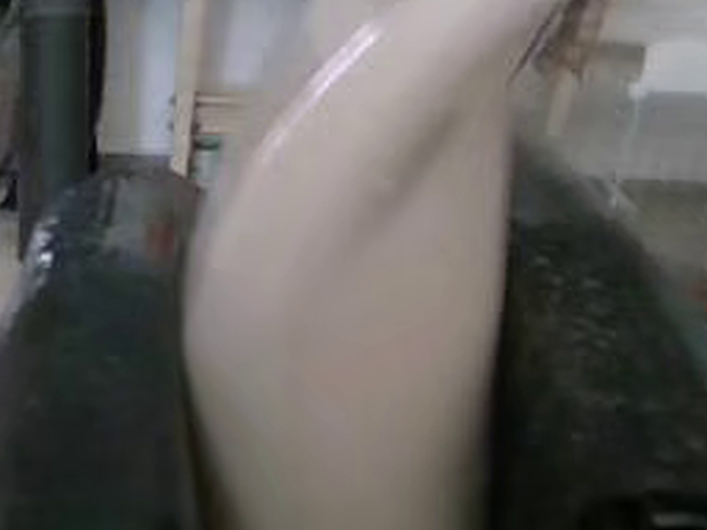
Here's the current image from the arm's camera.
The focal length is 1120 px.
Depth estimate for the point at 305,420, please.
about 67 millimeters
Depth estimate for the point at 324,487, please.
about 69 millimeters
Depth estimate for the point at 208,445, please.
about 70 millimeters
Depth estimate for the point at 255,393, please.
about 68 millimeters
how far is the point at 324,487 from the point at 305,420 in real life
about 5 millimeters
